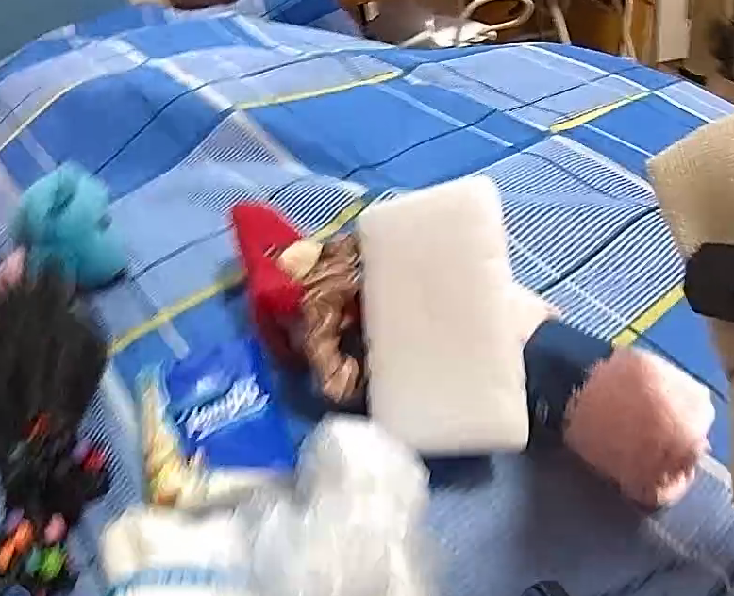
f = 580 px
Along the camera's viewing axis, the white foam block at 440,312 is 21 cm out.
The camera is separated from the pink fluffy roll at 647,425 by 18 cm.
The camera sees point 105,342 at a depth of 26 cm.
In this image, the depth of the red-hatted doll at 270,274 is roughly 25 cm.
